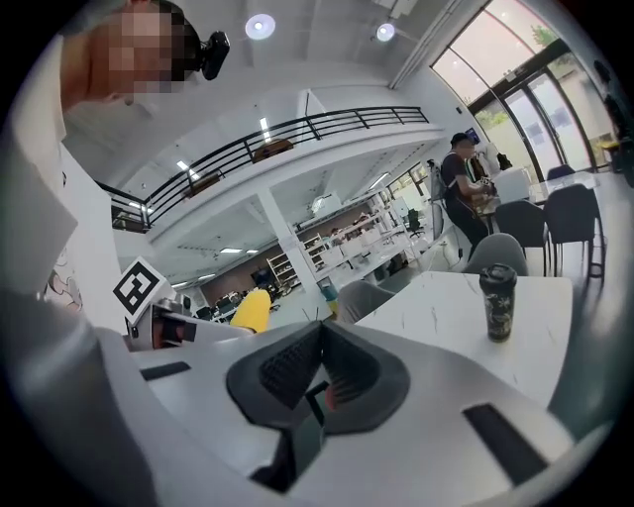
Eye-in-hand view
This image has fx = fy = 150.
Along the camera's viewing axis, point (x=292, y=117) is 14.3ft out.
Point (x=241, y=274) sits 19.4ft from the camera.
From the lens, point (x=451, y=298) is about 1.5ft away.
